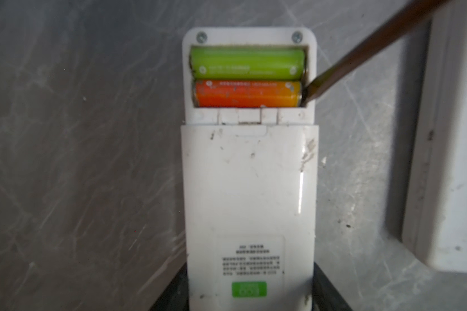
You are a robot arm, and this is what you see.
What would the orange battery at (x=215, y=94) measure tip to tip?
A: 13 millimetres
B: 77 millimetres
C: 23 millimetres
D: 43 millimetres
D

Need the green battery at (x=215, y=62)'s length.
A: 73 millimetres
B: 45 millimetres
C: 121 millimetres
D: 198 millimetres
B

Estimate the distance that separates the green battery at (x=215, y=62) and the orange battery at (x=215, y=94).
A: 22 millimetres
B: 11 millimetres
B

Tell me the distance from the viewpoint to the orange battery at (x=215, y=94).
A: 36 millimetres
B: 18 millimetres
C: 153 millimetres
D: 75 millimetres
D

